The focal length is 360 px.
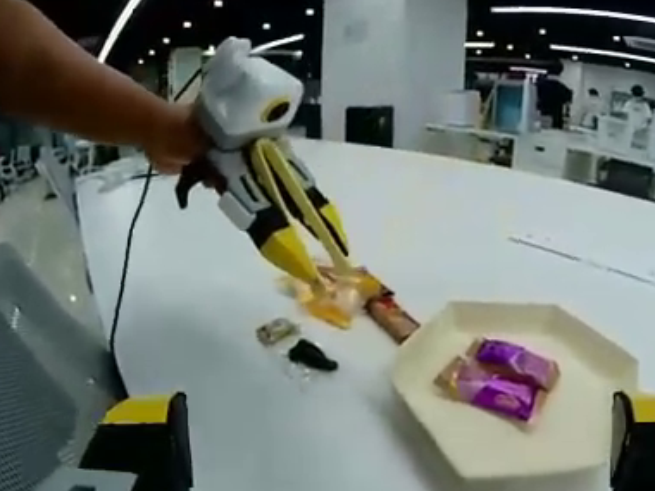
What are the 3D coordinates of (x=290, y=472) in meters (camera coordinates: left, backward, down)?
(0.033, -0.214, 0.154)

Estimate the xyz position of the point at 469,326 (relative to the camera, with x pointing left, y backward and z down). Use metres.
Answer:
(-0.137, -0.332, 0.081)

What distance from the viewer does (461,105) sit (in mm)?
2555

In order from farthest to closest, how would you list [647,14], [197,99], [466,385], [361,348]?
[647,14] > [361,348] > [197,99] > [466,385]

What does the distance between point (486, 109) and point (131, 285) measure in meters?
2.756

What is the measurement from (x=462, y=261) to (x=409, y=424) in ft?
1.004

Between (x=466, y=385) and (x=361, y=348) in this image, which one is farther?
(x=361, y=348)

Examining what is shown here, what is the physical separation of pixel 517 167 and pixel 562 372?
2358 mm

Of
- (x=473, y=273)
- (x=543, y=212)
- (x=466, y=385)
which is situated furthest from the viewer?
(x=543, y=212)

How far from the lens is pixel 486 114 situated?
2.504 m

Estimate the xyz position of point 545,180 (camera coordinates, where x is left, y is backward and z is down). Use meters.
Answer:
(-0.674, -0.980, -0.208)

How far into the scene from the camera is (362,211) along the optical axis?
720mm

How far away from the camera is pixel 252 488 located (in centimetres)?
20.1

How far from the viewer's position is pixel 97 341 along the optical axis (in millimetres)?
347

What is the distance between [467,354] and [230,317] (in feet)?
0.833

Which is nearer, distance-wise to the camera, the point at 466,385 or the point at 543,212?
the point at 466,385

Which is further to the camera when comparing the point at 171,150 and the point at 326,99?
the point at 326,99

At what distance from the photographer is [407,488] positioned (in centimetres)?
19.4

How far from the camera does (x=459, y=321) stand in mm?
334

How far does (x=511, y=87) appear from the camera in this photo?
214.9 centimetres

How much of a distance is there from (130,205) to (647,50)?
22.767ft

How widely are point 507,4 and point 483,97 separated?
2714 mm

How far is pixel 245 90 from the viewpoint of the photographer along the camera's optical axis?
0.855 ft
